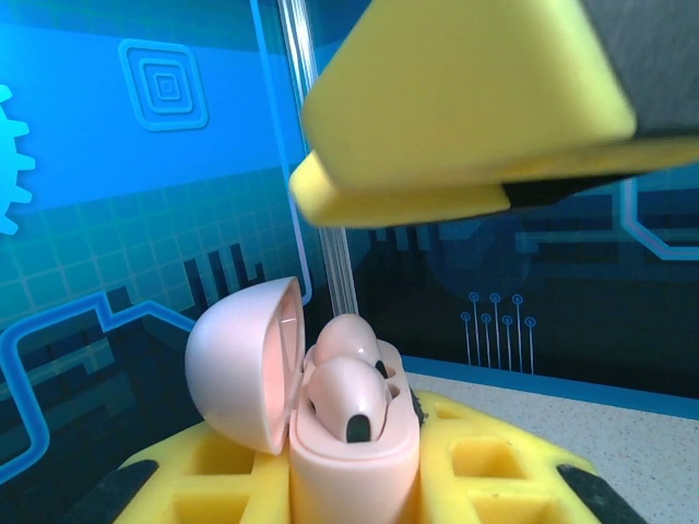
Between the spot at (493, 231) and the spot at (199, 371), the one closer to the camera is the spot at (199, 371).
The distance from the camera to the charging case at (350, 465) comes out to 0.058 m.
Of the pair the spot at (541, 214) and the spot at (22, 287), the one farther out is the spot at (541, 214).
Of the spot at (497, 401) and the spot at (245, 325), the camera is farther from the spot at (497, 401).
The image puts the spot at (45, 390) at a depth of 0.465 m.
